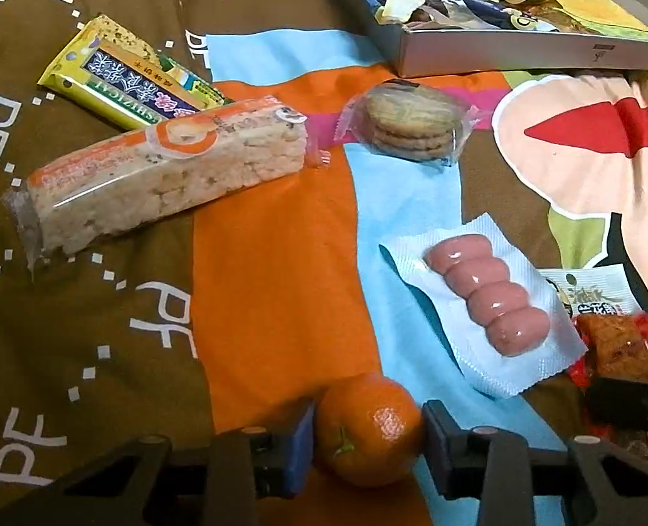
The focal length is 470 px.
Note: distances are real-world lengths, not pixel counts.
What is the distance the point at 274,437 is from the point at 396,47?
0.238 meters

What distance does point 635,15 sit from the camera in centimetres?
37.9

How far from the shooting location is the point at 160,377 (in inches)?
5.58

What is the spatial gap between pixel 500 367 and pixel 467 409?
2.4 centimetres

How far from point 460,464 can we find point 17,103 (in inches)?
9.31

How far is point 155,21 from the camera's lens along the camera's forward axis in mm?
238

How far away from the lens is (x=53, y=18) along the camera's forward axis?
196 millimetres

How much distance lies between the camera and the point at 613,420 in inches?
5.50

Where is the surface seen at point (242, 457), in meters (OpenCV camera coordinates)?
(-0.017, 0.039, 0.087)

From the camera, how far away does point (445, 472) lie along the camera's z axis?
9.9 cm

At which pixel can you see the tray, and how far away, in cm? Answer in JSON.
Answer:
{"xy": [554, 53], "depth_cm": 27.8}

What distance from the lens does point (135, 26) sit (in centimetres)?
22.8

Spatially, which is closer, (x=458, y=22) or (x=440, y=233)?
(x=440, y=233)

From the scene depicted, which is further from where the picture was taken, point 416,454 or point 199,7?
point 199,7

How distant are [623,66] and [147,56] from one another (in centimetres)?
35.3

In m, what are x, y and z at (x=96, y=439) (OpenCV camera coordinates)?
(-0.072, 0.053, 0.125)

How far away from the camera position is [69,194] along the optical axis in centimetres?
15.2

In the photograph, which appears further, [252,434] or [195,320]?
[195,320]
